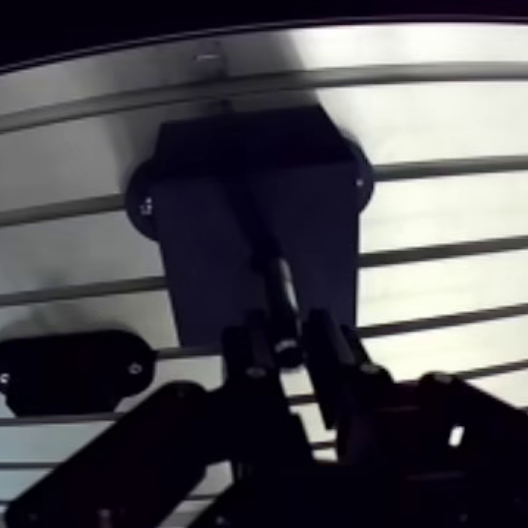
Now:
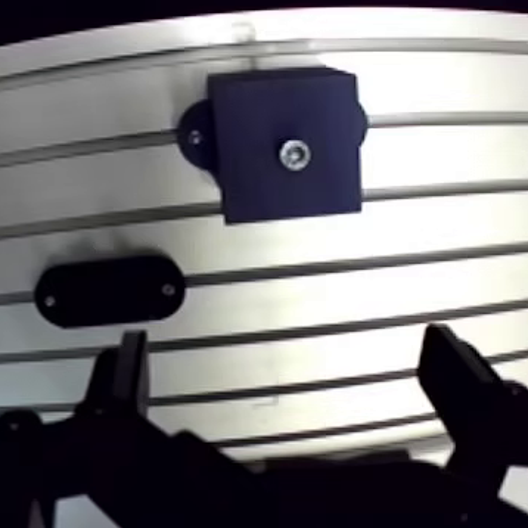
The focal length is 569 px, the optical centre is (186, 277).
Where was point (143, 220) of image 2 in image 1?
[99, 293]
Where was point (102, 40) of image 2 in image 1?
[26, 88]
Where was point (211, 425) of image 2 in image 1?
hidden
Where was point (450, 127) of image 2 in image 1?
[480, 176]
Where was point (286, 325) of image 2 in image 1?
hidden
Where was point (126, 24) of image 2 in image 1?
[53, 65]
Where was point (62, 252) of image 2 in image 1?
[14, 326]
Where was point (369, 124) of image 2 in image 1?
[377, 176]
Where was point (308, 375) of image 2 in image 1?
hidden
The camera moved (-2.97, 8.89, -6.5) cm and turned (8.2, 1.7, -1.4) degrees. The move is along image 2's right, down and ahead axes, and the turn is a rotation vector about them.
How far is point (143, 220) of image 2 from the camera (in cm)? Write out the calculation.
In image 1: (99, 293)
Lens distortion: small
Corrected for the turn = (99, 293) rotated by (-8.2, -1.7, 1.4) degrees = (79, 373)
Parallax in y = 373 - 220 = 153 px
Pixels from centre = 373 - 277 = 96 px
Depth = (focal length × move down - pixels from centre × move ahead) / parallax = (569 × 8.89 - 96 × (-6.5)) / 153 = (5058.41 - (-624)) / 153 = 5682.41 / 153 = 37.1 cm
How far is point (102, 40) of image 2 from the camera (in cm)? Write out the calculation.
In image 1: (26, 88)
Lens distortion: too large to triangulate
Depth ≈ 31.8 cm
